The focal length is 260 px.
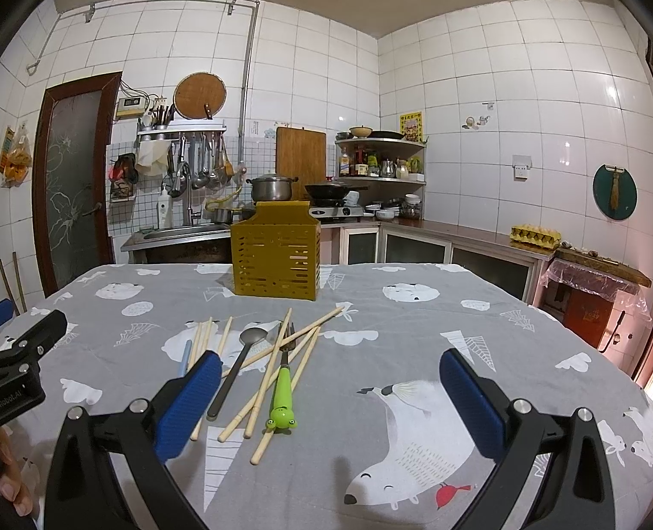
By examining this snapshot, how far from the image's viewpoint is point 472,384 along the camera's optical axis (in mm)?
74

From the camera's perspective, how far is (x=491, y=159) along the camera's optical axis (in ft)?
4.890

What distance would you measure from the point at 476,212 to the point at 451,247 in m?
0.631

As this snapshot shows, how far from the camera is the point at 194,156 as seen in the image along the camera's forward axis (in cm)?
144.5

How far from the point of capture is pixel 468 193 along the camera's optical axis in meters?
1.709

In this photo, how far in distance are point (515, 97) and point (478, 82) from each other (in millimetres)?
335

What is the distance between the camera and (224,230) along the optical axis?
1.220m

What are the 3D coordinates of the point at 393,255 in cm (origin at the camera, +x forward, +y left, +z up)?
(170.6, -44.2, 6.4)

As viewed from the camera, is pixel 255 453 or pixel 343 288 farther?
pixel 343 288

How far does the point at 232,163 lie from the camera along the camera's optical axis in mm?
1644

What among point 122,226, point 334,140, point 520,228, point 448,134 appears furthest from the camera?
point 334,140

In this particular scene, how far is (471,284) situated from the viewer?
53.6 cm

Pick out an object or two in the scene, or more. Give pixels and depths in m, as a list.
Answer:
- chopsticks (268, 369): 0.259 m

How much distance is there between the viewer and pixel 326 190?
1654mm

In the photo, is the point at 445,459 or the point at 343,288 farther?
the point at 343,288

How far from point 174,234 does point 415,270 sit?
1.197 metres

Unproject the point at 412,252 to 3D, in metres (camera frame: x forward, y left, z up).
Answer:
(1.572, -0.530, 0.079)

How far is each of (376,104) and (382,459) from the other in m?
2.716
